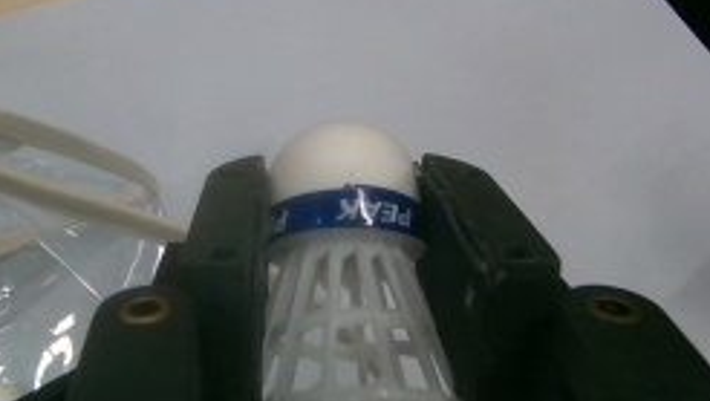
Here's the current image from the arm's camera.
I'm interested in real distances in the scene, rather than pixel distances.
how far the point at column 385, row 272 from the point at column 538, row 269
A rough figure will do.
Roughly 2 cm in a straight line.
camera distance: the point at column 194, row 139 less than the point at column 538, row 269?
no
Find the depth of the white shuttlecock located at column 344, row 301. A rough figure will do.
9 cm from the camera.
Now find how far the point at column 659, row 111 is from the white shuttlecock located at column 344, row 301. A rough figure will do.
Somewhere around 54 cm.
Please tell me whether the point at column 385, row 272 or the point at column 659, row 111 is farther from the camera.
The point at column 659, row 111 is further.
